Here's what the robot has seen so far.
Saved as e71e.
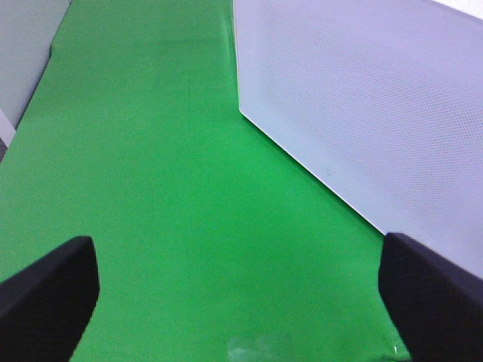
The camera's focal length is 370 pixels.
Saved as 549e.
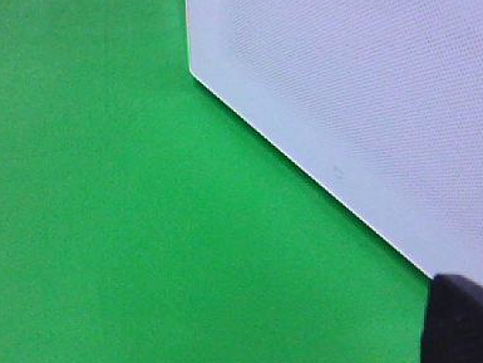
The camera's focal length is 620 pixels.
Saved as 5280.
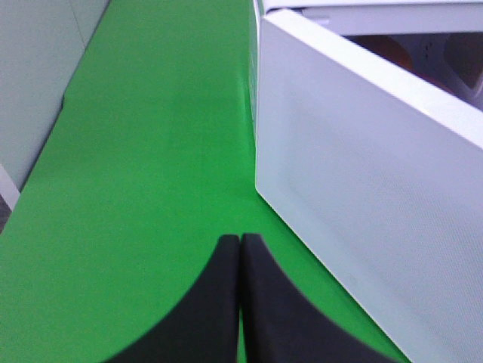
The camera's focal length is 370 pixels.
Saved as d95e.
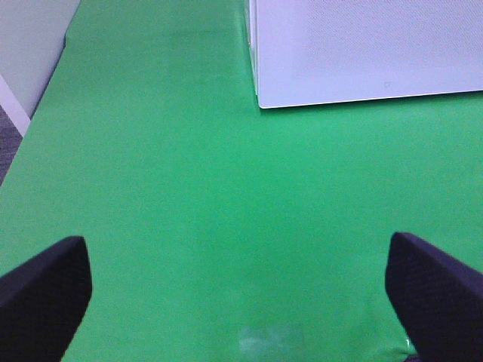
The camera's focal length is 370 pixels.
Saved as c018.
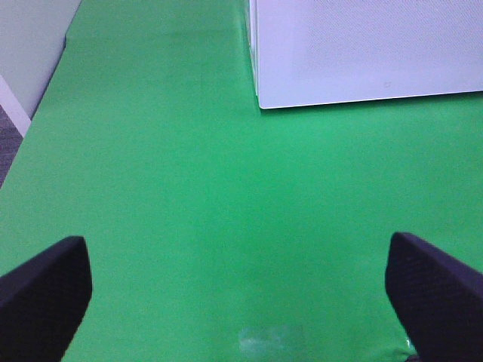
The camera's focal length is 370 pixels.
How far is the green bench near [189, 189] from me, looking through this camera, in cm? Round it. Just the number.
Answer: 47
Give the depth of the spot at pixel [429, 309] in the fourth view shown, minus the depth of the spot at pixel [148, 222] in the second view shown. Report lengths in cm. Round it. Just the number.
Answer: -36
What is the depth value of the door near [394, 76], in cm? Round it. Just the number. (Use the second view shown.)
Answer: 36
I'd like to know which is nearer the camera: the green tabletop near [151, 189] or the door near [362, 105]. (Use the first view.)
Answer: door
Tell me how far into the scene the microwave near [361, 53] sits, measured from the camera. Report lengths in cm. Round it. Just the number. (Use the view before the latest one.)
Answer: 49
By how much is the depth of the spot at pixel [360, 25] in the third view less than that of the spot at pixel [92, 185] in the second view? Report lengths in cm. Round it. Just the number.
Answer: 11
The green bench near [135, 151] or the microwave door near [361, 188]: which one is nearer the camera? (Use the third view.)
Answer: microwave door
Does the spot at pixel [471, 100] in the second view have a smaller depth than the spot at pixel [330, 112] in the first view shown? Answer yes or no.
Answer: yes
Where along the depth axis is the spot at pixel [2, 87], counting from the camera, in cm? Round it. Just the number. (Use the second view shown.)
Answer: 56
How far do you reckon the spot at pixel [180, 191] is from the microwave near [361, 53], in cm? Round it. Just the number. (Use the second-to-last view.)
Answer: 30
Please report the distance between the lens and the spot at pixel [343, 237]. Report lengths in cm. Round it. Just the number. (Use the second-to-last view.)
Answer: 41
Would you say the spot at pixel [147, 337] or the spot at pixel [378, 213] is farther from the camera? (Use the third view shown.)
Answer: spot at pixel [378, 213]
